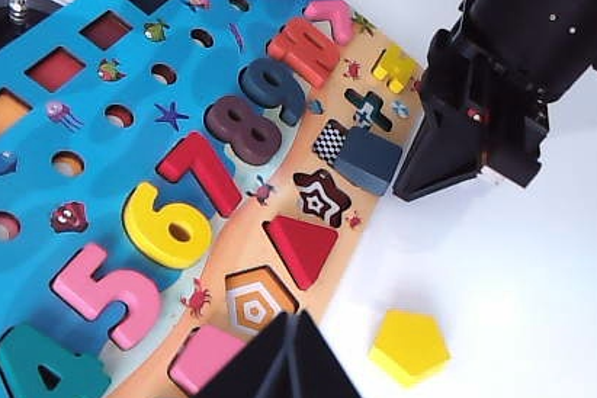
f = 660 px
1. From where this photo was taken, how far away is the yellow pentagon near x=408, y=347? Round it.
0.30 metres
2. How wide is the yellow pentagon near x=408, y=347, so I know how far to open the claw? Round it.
0.03 metres
